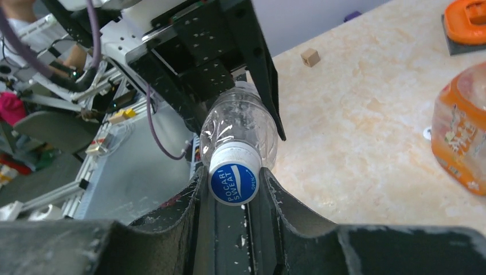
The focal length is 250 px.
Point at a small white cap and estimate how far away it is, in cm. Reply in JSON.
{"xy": [235, 165], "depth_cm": 13.1}
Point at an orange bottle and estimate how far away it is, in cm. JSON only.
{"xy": [459, 110], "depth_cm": 25.2}
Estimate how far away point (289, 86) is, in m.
0.613
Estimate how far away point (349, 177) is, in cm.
40.1
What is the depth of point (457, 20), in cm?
46.1
